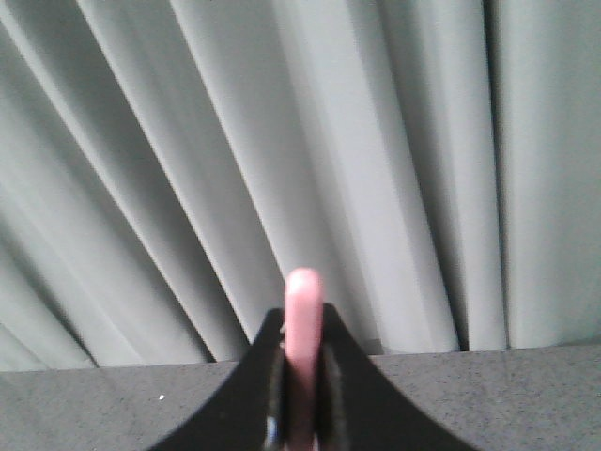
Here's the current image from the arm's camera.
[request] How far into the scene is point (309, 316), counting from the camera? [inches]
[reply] 3.5in
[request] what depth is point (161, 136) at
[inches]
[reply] 18.8in
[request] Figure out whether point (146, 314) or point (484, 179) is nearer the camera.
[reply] point (484, 179)
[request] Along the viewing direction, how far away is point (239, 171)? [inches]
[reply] 20.3in
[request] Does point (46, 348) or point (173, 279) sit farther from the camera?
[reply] point (46, 348)
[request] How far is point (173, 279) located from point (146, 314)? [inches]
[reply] 3.2in
